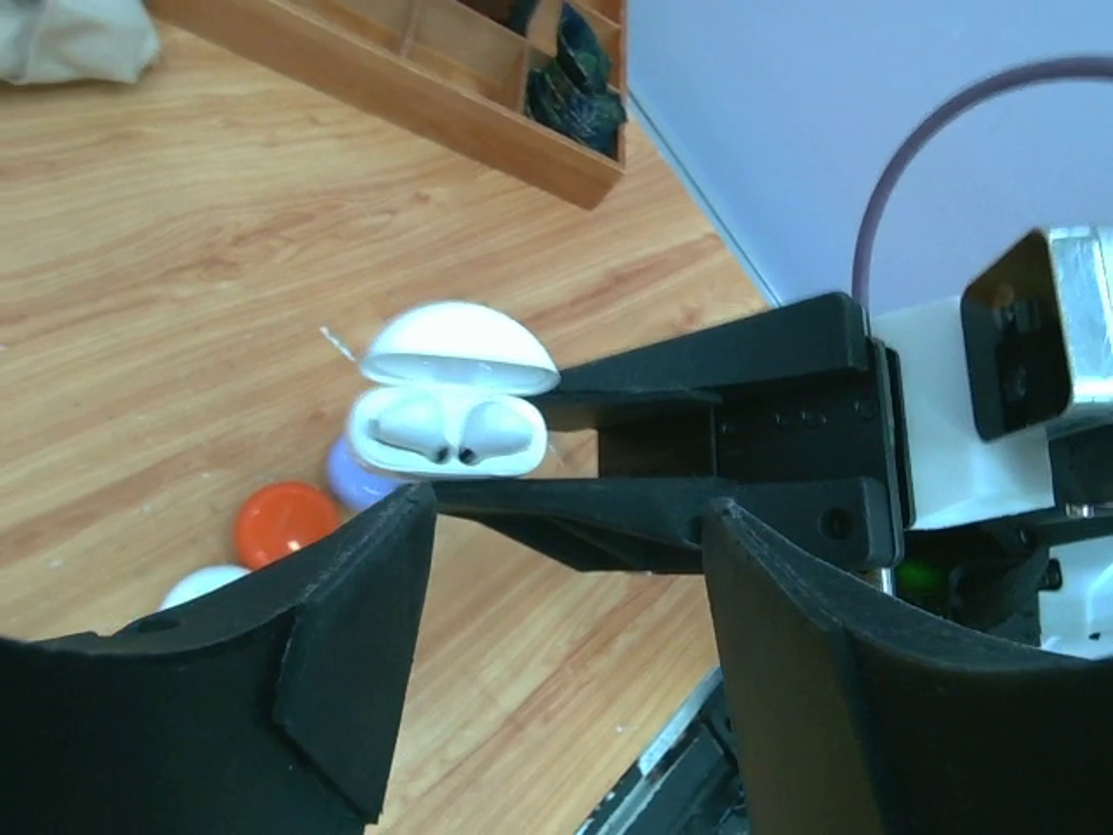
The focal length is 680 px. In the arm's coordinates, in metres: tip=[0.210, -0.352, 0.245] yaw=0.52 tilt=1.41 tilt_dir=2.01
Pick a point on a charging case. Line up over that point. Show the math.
Charging case: at (458, 352)
Where the gripper would land: (332, 664)
Offset right in the picture ≈ -0.029 m, after correcting for the viewing angle (in raw pixels, the point is right of the landing spot)
Offset up in the picture ≈ 0.030 m
Picture right, in the arm's axes = (cos(yaw), sin(yaw)) = (cos(0.52), sin(0.52)) = (0.868, 0.497)
Picture up, in the arm's axes = (-sin(yaw), cos(yaw)) = (-0.497, 0.868)
Move = offset right × picture right + offset up × picture up = -0.029 × (0.868, 0.497) + 0.030 × (-0.497, 0.868) = (-0.040, 0.012) m
Target = tip + move = (0.210, -0.352) + (-0.040, 0.012) = (0.170, -0.340) m
Distance to move = √((-0.040)² + 0.012²) = 0.042 m
Lined up before moving (within 0.02 m)? 0.042 ≥ 0.02, so no
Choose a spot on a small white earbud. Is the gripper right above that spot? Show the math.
Small white earbud: at (496, 434)
Where the gripper would land: (332, 664)
Offset right in the picture ≈ -0.012 m, after correcting for the viewing angle (in raw pixels, the point is right of the landing spot)
Offset up in the picture ≈ 0.021 m
Picture right, in the arm's axes = (cos(yaw), sin(yaw)) = (cos(0.52), sin(0.52)) = (0.868, 0.497)
Picture up, in the arm's axes = (-sin(yaw), cos(yaw)) = (-0.497, 0.868)
Move = offset right × picture right + offset up × picture up = -0.012 × (0.868, 0.497) + 0.021 × (-0.497, 0.868) = (-0.021, 0.012) m
Target = tip + move = (0.210, -0.352) + (-0.021, 0.012) = (0.189, -0.340) m
Distance to move = √((-0.021)² + 0.012²) = 0.024 m
Lined up (within 0.02 m)? 0.024 ≥ 0.02, so no
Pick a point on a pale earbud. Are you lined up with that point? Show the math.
Pale earbud: at (411, 425)
Where the gripper would land: (332, 664)
Offset right in the picture ≈ -0.033 m, after correcting for the viewing angle (in raw pixels, the point is right of the landing spot)
Offset up in the picture ≈ 0.018 m
Picture right, in the arm's axes = (cos(yaw), sin(yaw)) = (cos(0.52), sin(0.52)) = (0.868, 0.497)
Picture up, in the arm's axes = (-sin(yaw), cos(yaw)) = (-0.497, 0.868)
Move = offset right × picture right + offset up × picture up = -0.033 × (0.868, 0.497) + 0.018 × (-0.497, 0.868) = (-0.038, -0.001) m
Target = tip + move = (0.210, -0.352) + (-0.038, -0.001) = (0.172, -0.353) m
Distance to move = √((-0.038)² + (-0.001)²) = 0.038 m
Lined up (within 0.02 m)? 0.038 ≥ 0.02, so no
